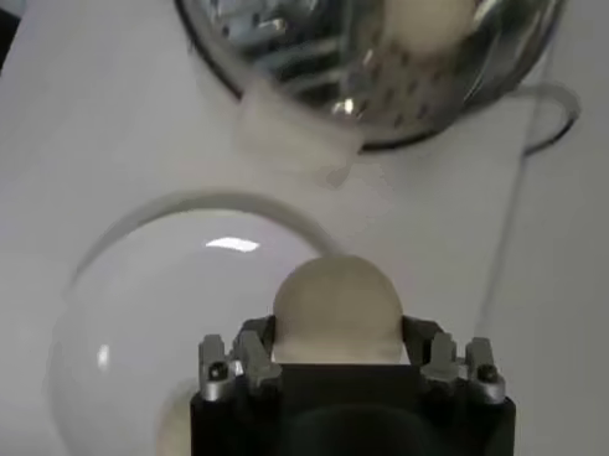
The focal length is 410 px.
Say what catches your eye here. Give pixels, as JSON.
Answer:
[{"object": "side handle", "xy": [292, 135]}, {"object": "bun", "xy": [336, 309]}]

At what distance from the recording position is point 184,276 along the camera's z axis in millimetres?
423

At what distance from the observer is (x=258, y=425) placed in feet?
0.42

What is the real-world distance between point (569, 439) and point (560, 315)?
0.17 meters

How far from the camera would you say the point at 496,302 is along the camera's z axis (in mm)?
498

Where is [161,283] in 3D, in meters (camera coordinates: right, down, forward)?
(-0.145, 0.056, 0.419)

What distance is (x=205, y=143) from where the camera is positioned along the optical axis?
43.8 cm

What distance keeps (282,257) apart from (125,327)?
0.564 feet

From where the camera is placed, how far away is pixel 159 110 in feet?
1.41

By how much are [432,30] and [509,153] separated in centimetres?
25.2

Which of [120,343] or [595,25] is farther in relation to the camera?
[595,25]

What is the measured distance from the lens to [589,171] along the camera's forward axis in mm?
528

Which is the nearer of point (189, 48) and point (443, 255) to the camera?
point (189, 48)

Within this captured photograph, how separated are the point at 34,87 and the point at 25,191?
104mm

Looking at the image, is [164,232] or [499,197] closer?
[164,232]

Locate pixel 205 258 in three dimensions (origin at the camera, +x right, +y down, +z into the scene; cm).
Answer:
(-10.2, 3.1, 42.4)

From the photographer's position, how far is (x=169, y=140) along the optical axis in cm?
43.1

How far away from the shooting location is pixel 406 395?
0.14 metres
